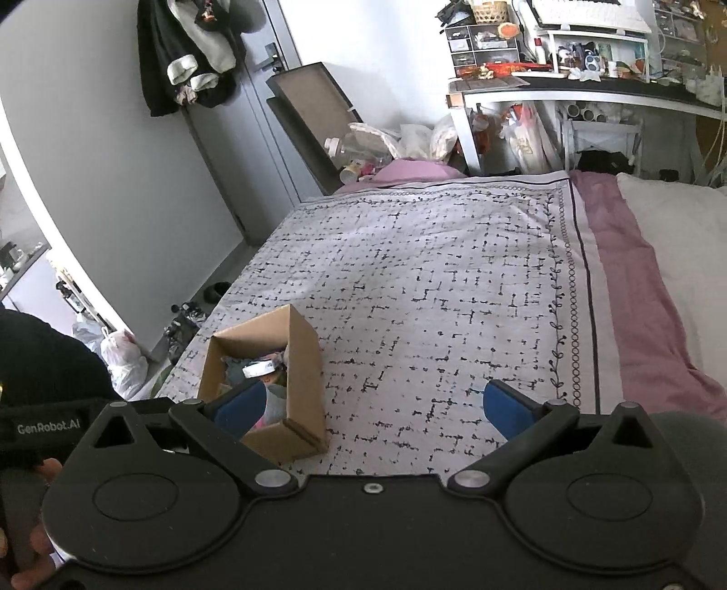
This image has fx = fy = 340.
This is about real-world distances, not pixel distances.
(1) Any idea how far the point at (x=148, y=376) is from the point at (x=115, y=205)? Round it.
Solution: 0.81 metres
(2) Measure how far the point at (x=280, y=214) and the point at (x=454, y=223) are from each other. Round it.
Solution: 1.31 metres
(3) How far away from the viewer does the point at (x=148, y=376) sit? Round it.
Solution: 1.32 metres
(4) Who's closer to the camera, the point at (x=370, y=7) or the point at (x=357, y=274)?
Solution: the point at (x=357, y=274)
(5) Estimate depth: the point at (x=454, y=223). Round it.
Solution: 0.67 metres
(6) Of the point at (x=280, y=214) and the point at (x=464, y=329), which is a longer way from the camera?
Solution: the point at (x=280, y=214)
